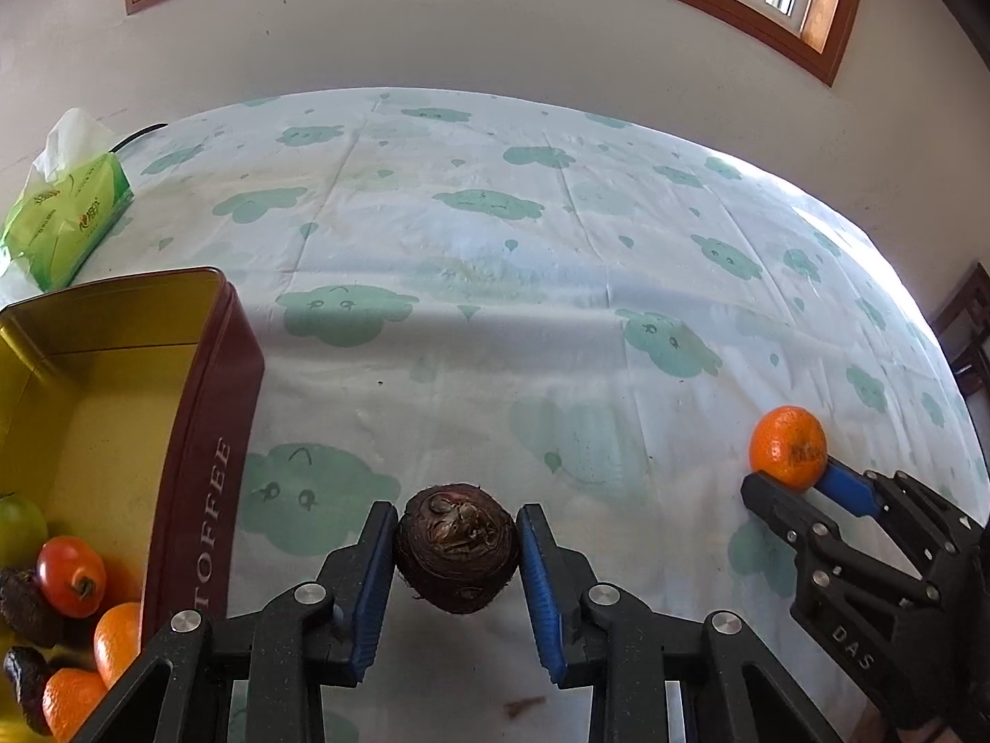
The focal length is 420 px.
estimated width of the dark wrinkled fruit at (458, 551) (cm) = 3
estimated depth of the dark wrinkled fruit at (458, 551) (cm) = 10
